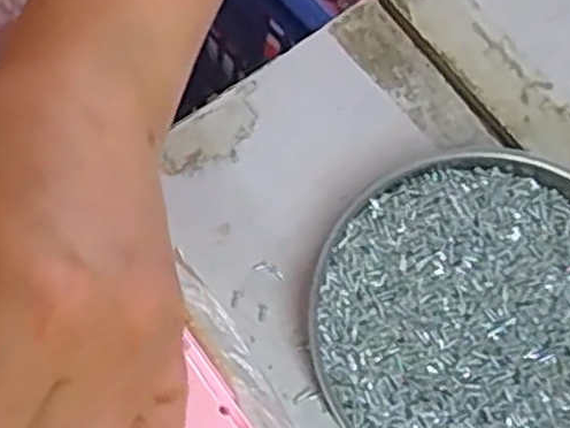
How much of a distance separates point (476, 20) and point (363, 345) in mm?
154

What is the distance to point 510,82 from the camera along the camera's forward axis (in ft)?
1.15

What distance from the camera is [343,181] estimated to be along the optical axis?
1.088 feet

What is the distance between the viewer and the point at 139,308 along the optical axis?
0.19 m

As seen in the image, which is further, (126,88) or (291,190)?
(291,190)

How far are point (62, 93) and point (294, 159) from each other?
0.15 metres

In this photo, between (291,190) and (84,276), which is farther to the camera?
(291,190)

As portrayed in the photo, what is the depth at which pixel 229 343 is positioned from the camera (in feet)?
0.88

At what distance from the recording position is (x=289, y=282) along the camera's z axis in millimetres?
316

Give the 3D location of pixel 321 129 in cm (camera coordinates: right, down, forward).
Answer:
(1.5, -3.6, 33.9)

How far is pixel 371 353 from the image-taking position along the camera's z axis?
0.30 m

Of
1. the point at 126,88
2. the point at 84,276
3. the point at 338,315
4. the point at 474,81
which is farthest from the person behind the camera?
the point at 474,81

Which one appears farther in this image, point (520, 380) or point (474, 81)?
point (474, 81)

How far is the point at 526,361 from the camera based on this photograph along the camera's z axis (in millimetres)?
312

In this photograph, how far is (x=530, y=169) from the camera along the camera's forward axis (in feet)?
1.06

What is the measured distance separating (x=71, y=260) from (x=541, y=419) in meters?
0.20

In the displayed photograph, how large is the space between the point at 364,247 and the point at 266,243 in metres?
0.04

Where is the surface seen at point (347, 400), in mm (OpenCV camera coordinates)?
(23, 71, 291)

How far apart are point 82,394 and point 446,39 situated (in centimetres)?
23.9

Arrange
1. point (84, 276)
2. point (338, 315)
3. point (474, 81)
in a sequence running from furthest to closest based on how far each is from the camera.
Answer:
point (474, 81)
point (338, 315)
point (84, 276)

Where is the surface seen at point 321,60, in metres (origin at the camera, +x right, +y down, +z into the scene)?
(0.015, -0.067, 0.347)

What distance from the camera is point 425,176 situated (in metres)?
0.32
